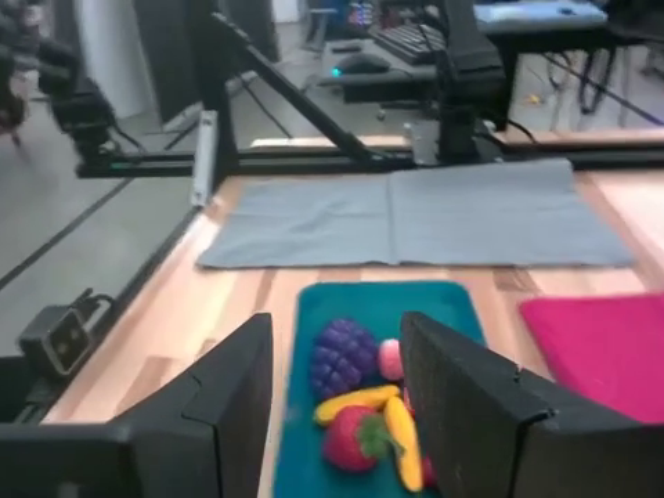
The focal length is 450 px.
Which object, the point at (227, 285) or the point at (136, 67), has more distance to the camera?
The point at (136, 67).
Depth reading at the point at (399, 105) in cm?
About 102.0 centimeters.
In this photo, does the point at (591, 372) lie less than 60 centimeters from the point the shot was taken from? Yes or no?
Yes.
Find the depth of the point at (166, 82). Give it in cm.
About 308.9 centimeters.
